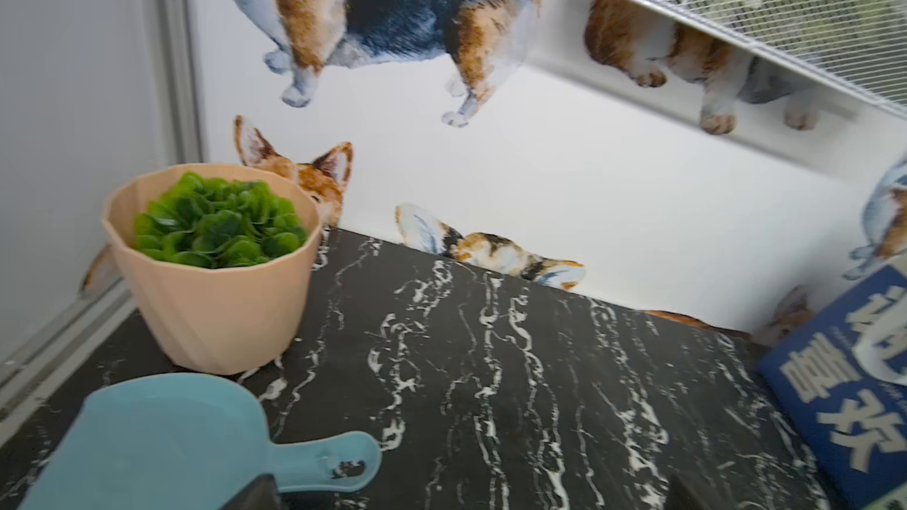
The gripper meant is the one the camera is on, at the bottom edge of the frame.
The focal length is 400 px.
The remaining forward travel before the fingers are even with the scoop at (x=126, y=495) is 9.3 centimetres.
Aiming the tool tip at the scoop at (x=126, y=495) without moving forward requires 21.2 centimetres left and 13.3 centimetres down.
